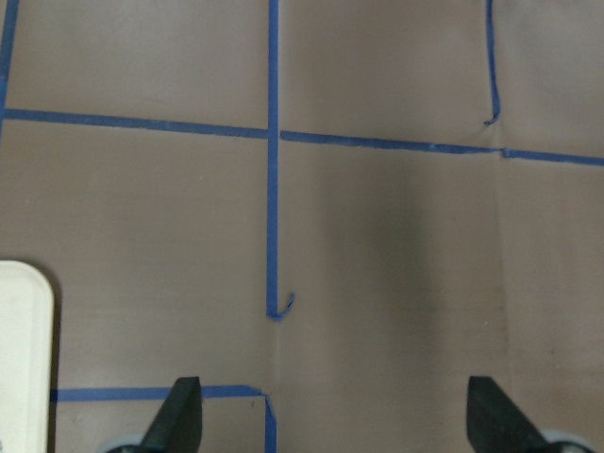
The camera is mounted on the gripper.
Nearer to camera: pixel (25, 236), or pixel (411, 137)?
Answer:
The closer one is pixel (25, 236).
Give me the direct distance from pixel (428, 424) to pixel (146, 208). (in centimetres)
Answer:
Best guess: 32.6 centimeters.
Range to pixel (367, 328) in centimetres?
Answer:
Roughly 41.1 centimeters from the viewpoint.
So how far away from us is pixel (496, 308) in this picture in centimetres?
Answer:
44.1 centimeters, roughly.
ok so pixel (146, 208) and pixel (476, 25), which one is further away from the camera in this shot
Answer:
pixel (476, 25)
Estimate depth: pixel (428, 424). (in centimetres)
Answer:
I'd say 40.8 centimeters.
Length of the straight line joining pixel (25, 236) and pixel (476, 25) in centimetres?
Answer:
Somewhere around 50.6 centimeters.
